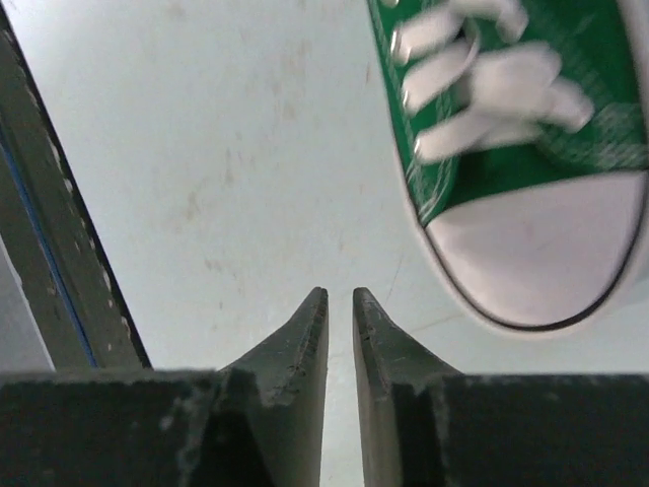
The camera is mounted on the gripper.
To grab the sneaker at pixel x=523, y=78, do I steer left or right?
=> right
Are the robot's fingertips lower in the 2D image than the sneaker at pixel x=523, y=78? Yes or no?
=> yes
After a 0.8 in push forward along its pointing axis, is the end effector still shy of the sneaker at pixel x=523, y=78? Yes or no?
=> yes
